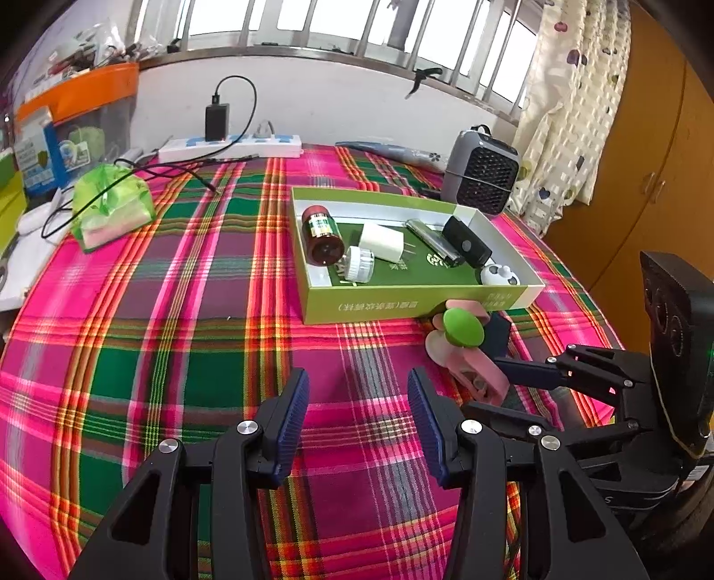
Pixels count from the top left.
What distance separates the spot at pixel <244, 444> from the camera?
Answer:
The depth of the spot at pixel <244, 444> is 0.068 m.
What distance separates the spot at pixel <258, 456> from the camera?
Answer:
The depth of the spot at pixel <258, 456> is 0.069 m.
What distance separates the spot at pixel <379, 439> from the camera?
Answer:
The depth of the spot at pixel <379, 439> is 0.141 m.
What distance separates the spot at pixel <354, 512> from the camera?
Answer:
The depth of the spot at pixel <354, 512> is 0.109 m.
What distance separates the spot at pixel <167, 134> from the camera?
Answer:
The depth of the spot at pixel <167, 134> is 0.435 m.
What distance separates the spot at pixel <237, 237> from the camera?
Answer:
The depth of the spot at pixel <237, 237> is 0.233 m.
